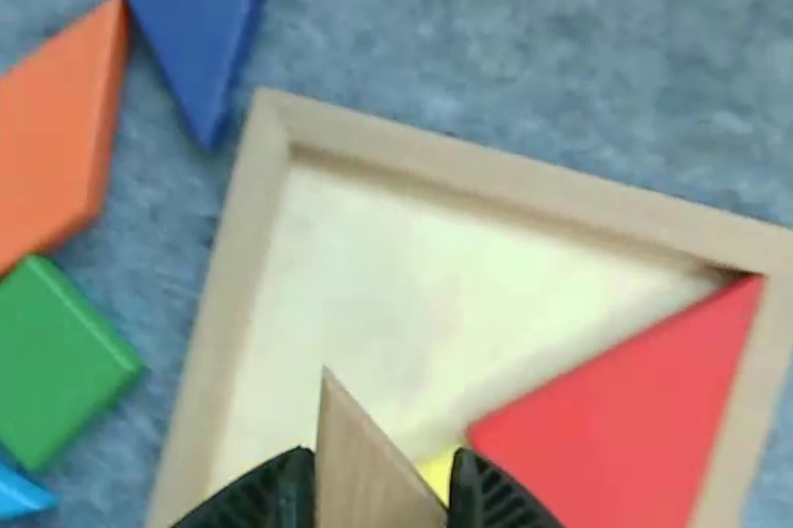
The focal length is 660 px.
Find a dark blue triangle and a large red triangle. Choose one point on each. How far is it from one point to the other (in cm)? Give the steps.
Dark blue triangle: pixel (201, 42), depth ≈ 14.2 cm
Large red triangle: pixel (627, 447), depth ≈ 13.6 cm
Offset in the image plane ≈ 12.3 cm
Depth offset = 14.2 − 13.6 = 0.6 cm
Distance = √(offset in the image plane² + depth offset²) = √(12.3² + 0.6²) = 12.3 cm
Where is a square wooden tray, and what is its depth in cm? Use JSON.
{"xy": [227, 269], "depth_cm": 14.4}
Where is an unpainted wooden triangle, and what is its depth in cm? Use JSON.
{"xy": [355, 506], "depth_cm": 11.4}
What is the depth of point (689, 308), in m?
0.139
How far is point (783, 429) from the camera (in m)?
0.143
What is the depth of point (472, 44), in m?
0.145
